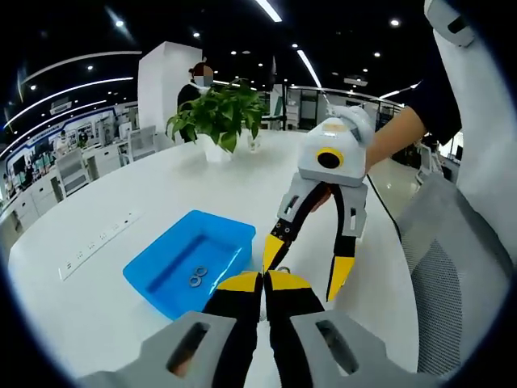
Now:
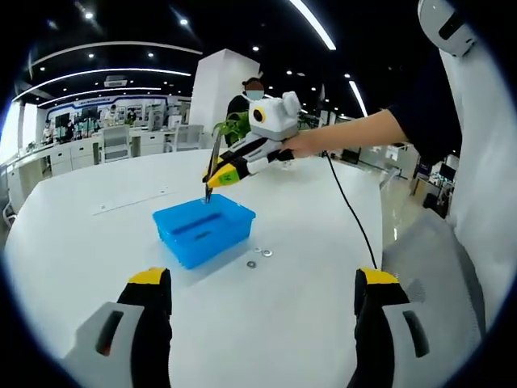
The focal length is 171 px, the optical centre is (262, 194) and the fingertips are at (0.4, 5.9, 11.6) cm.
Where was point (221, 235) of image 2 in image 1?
[223, 268]
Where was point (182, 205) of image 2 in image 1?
[153, 243]
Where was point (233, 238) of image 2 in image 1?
[238, 266]
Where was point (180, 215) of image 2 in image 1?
[155, 256]
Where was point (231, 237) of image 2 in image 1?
[236, 265]
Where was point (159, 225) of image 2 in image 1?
[134, 282]
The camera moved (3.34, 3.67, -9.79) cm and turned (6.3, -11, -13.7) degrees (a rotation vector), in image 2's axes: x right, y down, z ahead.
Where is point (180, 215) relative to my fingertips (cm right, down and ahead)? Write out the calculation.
In image 1: (155, 256)
Lens distortion: too large to triangulate
Depth: about 31.7 cm
Right of the camera: about -16.5 cm
Down from the camera: about 4.2 cm
Offset = (right, down, depth) - fingertips = (-16.5, 4.2, 31.7) - (0.4, 5.9, 11.6) = (-16.9, -1.7, 20.1) cm
Would the fingertips close on that exact spot? no
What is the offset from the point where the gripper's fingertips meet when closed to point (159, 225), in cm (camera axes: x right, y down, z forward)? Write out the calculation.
In image 1: (134, 282)
Lens distortion: too large to triangulate
Depth: about 24.5 cm
Right of the camera: about -17.1 cm
Down from the camera: about 5.1 cm
Offset = (right, down, depth) - fingertips = (-17.1, 5.1, 24.5) - (0.4, 5.9, 11.6) = (-17.5, -0.8, 12.9) cm
Would the fingertips close on that exact spot? no
